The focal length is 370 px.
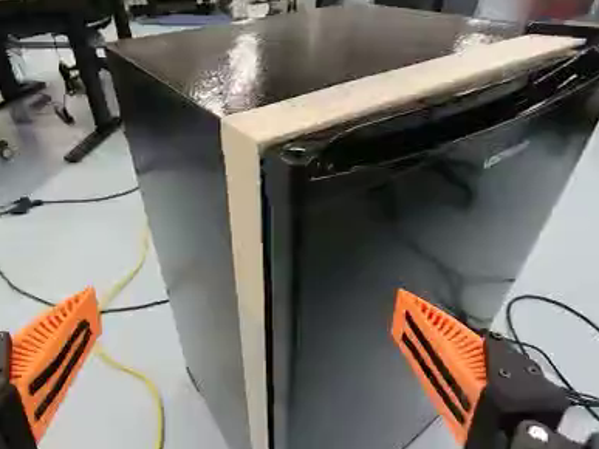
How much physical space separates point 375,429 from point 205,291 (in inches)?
13.85

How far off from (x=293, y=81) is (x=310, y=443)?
0.404 metres

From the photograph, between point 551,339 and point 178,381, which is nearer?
point 178,381

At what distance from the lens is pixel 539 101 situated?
35.2 cm

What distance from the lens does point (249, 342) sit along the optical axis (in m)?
0.380

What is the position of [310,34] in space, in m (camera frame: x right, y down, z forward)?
(0.012, -0.233, 0.457)

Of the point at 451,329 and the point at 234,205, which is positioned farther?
the point at 234,205

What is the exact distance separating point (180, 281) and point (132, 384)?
502 millimetres

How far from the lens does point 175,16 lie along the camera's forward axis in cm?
571.4

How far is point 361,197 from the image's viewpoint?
0.254m

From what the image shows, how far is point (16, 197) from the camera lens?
1.537 m

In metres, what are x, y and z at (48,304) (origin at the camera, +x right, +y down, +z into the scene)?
(-0.785, 0.252, 1.063)

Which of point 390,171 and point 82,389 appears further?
point 82,389

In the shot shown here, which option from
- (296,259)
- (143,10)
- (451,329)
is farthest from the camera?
(143,10)

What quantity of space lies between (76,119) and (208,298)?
7.883 ft

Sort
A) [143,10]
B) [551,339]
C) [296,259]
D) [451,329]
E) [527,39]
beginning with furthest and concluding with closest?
[143,10], [551,339], [527,39], [296,259], [451,329]

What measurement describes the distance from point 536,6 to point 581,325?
3096mm

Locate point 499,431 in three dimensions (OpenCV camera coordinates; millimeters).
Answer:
(59, 62, 120)

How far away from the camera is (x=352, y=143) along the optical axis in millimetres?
237

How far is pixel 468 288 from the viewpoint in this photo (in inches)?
19.69

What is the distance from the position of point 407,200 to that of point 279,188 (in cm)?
11.4

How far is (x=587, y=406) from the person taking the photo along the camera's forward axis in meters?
0.962

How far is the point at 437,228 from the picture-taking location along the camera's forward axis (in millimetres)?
350
